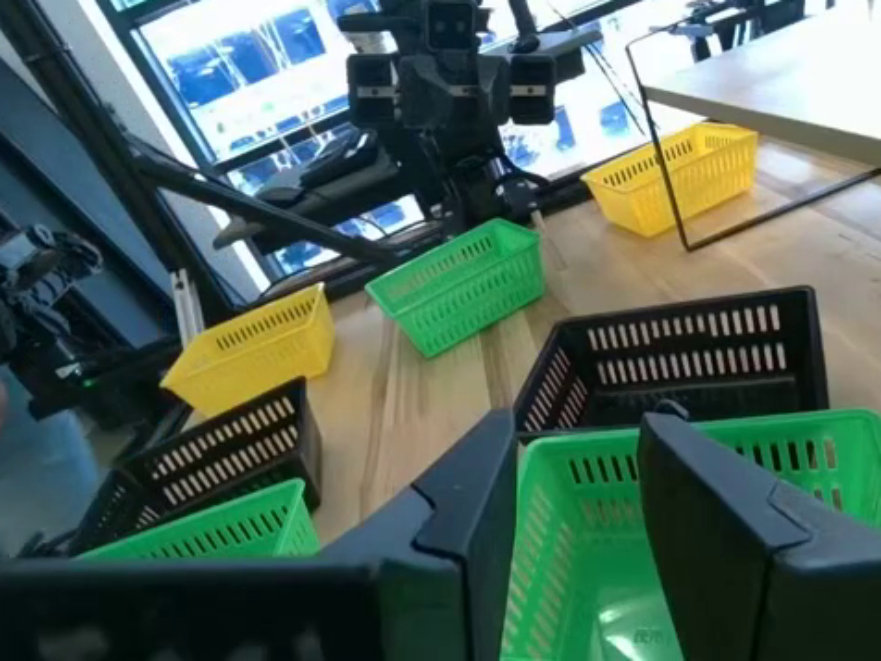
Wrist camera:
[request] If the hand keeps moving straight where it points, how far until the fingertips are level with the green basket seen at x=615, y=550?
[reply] Roughly 5.6 inches.
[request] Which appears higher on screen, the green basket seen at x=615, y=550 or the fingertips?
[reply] The fingertips are higher in the picture.
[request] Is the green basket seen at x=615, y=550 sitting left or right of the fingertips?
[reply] Right, no doubt.
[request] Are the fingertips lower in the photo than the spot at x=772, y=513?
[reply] No.
